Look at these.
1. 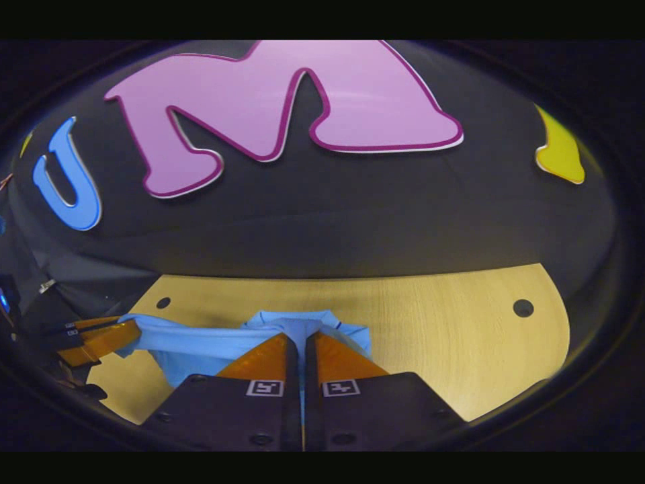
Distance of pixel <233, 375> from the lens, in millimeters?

Estimated at 69mm.

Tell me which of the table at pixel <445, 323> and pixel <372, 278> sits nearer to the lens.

That would be the table at pixel <445, 323>.

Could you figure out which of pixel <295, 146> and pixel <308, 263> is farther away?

Looks like pixel <308, 263>.

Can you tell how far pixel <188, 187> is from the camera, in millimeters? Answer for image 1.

Maybe 225mm.

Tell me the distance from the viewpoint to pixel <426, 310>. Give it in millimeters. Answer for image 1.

Approximately 345mm.

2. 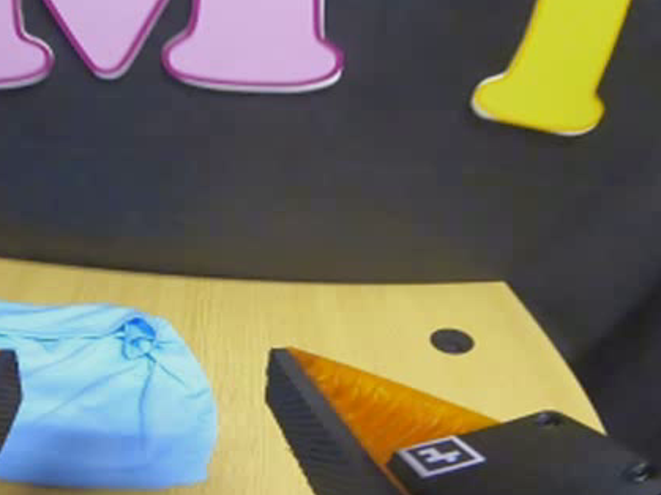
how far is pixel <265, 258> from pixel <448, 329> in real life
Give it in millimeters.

Approximately 292mm.

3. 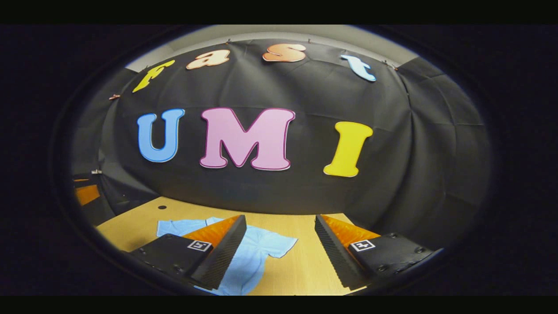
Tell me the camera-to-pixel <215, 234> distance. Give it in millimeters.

Its depth is about 85mm.

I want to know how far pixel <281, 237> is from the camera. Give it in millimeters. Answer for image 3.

Close to 425mm.

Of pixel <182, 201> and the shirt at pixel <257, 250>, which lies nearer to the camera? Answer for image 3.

The shirt at pixel <257, 250> is nearer.

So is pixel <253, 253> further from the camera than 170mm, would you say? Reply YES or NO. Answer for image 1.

YES

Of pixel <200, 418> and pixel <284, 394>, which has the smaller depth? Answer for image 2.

Looks like pixel <284, 394>.

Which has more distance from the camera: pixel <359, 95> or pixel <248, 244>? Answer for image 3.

My answer is pixel <359, 95>.

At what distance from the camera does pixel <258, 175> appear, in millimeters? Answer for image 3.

I'd say 550mm.

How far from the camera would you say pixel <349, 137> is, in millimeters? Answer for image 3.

500mm or so.

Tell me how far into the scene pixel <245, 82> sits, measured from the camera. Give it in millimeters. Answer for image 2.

Pixel <245, 82> sits about 378mm away.

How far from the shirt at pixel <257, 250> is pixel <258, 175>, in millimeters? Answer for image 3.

roughly 345mm

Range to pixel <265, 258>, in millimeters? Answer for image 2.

574mm or so.

